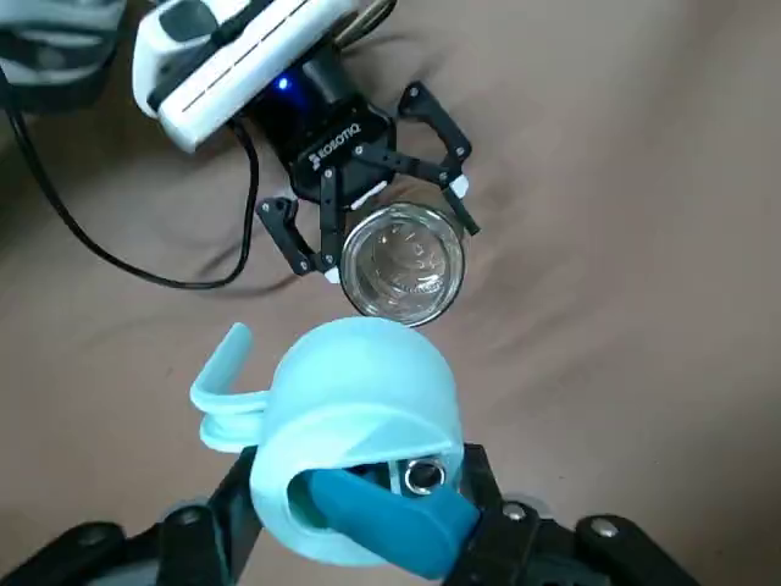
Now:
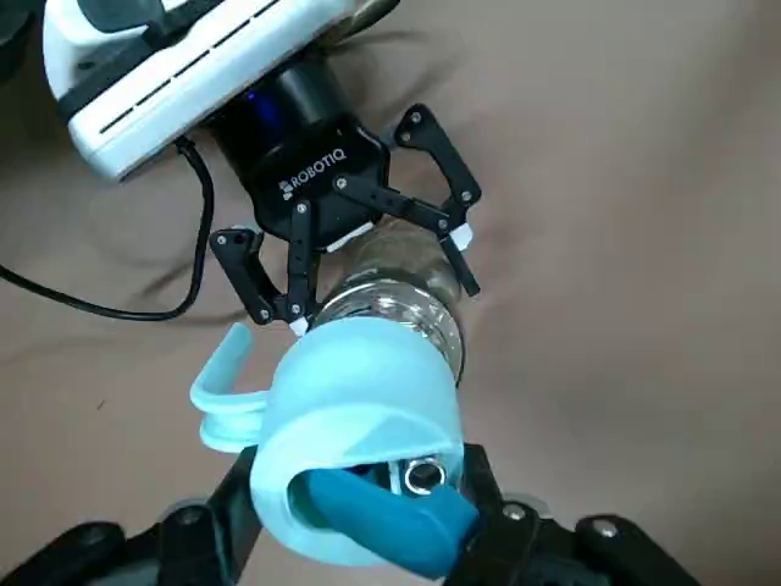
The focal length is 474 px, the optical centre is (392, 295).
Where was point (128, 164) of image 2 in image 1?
[200, 136]
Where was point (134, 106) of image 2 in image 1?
[206, 90]
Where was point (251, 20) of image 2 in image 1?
[287, 18]
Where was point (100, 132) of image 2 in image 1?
[182, 111]
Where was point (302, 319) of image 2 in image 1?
[334, 268]
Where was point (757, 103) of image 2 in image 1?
[710, 61]
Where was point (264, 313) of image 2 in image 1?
[303, 264]
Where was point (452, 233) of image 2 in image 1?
[451, 184]
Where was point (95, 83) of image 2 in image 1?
[175, 78]
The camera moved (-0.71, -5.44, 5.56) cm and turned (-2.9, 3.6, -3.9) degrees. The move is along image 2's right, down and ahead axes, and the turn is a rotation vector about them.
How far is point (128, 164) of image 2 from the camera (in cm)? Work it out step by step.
In image 1: (200, 136)
Lens distortion: small
With the camera's turn undone = (200, 136) rotated by (2.9, -3.6, 3.9) degrees = (173, 90)
Disparity in y = 90 - 164 = -74 px
Pixels from centre = 90 - 295 = -205 px
Depth = (focal length * move down - pixels from centre * move ahead) / disparity = (474 * (-5.44) - (-205) * 5.56) / (-74) = (-2578.56 - (-1139.8)) / (-74) = -1438.76 / (-74) = 19.4 cm
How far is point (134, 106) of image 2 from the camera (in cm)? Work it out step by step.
In image 1: (206, 90)
Lens distortion: small
With the camera's turn undone = (206, 90) rotated by (2.9, -3.6, 3.9) degrees = (182, 41)
Disparity in y = 41 - 106 = -65 px
Pixels from centre = 41 - 295 = -254 px
Depth = (focal length * move down - pixels from centre * move ahead) / disparity = (474 * (-5.44) - (-254) * 5.56) / (-65) = (-2578.56 - (-1412.24)) / (-65) = -1166.32 / (-65) = 17.9 cm
